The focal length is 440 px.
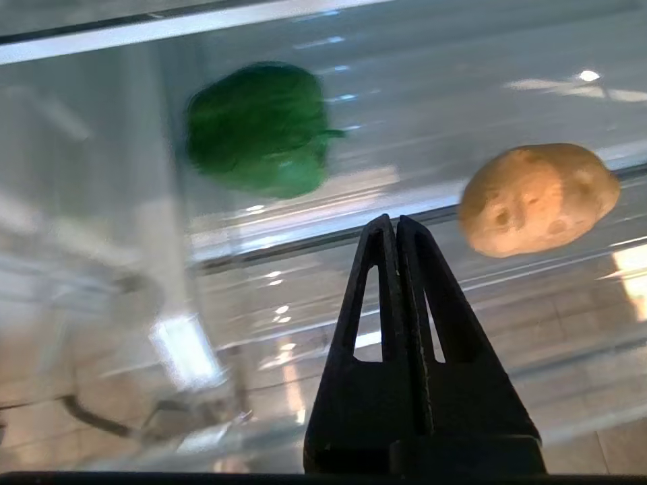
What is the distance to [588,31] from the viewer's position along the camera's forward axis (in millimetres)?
319

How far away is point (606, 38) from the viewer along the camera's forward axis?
1.043ft

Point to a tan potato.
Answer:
[537,199]

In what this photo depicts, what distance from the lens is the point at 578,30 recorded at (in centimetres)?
32.0

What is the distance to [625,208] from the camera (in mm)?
345

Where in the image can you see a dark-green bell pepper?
(258, 128)
